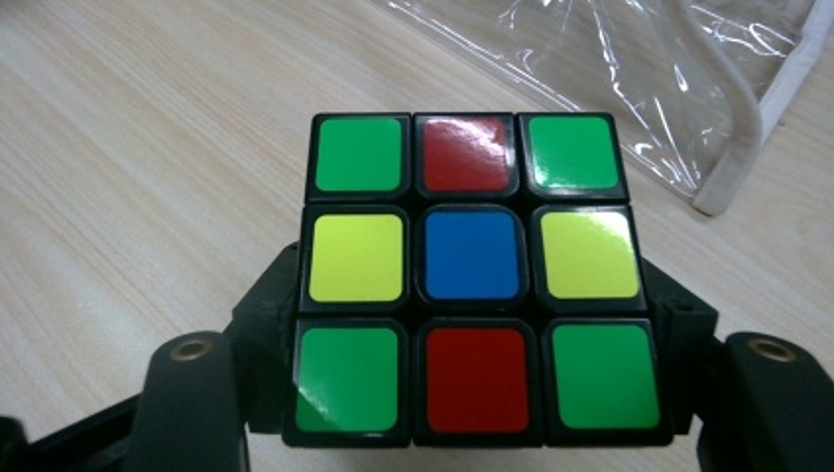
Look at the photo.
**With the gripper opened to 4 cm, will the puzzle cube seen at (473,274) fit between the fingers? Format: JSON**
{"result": false}

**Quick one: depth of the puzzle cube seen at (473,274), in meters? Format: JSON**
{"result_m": 0.066}

